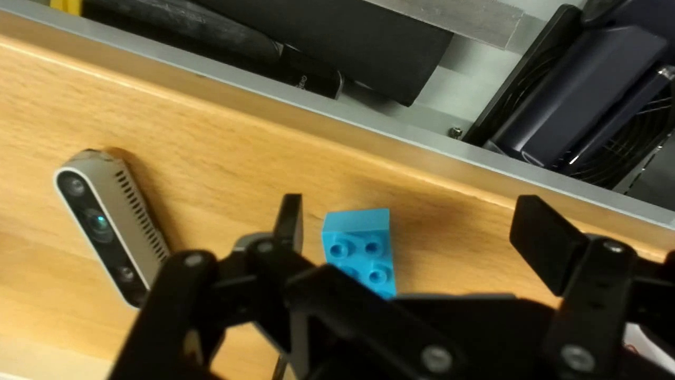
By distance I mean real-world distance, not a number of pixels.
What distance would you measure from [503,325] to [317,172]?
115 mm

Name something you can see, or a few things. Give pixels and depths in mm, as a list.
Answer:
- wooden counter [226,153]: 184 mm

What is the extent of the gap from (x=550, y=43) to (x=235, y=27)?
9.63 inches

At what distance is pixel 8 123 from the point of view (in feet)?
0.623

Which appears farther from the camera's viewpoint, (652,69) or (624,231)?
(652,69)

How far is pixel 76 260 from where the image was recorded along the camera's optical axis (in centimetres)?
23.0

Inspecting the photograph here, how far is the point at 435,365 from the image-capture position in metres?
0.066

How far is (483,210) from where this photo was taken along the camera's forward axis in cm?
18.3

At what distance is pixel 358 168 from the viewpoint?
180mm

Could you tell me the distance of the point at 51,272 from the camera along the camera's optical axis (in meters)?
0.237

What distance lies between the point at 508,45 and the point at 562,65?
4.3 cm

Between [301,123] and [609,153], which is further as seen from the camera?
[609,153]

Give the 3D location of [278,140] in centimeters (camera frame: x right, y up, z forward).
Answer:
(-2.8, 2.4, 17.8)

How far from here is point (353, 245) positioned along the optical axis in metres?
0.170

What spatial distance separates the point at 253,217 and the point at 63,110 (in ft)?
0.334

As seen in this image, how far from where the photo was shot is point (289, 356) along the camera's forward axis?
10.4 cm

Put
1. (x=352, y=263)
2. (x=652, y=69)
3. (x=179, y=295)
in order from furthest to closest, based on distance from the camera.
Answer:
(x=652, y=69)
(x=352, y=263)
(x=179, y=295)

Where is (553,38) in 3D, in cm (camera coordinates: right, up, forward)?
(16.4, 11.7, 29.7)
